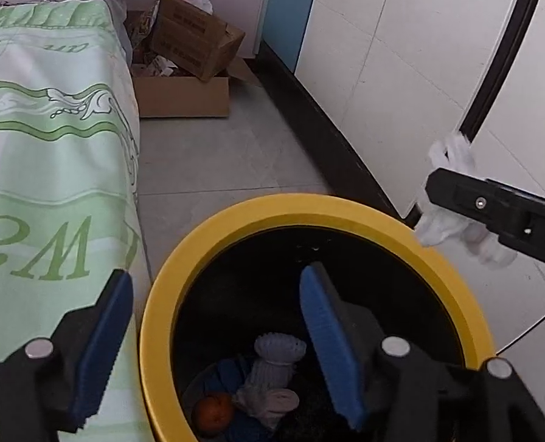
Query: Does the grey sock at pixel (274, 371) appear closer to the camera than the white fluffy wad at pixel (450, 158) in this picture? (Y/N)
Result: N
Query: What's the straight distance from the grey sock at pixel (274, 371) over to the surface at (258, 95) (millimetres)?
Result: About 1303 mm
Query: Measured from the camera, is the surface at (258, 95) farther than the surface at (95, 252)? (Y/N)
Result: Y
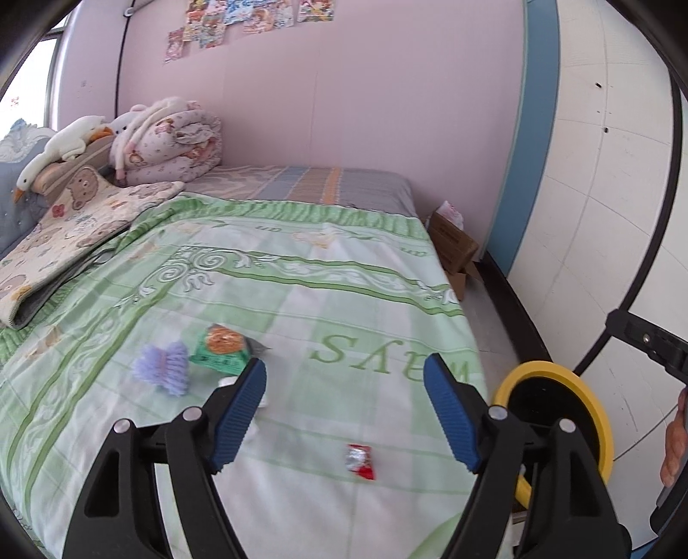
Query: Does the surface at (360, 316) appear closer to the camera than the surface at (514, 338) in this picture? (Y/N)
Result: Y
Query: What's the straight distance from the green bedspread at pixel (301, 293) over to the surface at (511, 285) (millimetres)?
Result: About 1266 mm
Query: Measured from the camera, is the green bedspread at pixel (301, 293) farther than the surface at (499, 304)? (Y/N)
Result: N
